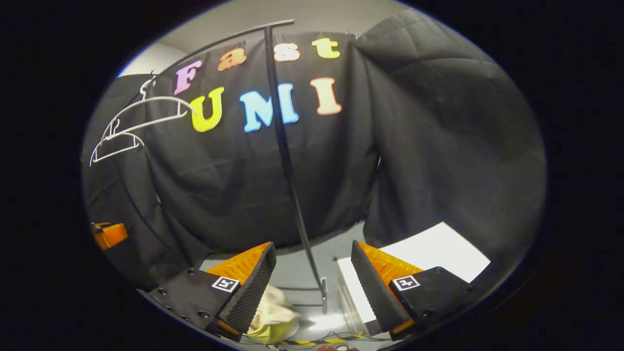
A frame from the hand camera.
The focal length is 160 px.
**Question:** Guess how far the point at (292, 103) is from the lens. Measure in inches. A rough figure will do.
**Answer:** 35in

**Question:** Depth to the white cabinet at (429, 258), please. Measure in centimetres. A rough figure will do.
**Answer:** 37cm

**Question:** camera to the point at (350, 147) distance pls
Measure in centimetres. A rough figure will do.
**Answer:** 108cm

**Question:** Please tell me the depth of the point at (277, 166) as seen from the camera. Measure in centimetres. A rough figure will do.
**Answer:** 102cm

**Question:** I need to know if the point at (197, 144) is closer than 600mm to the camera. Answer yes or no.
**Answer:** no

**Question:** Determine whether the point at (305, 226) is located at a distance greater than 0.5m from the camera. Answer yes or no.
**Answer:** yes

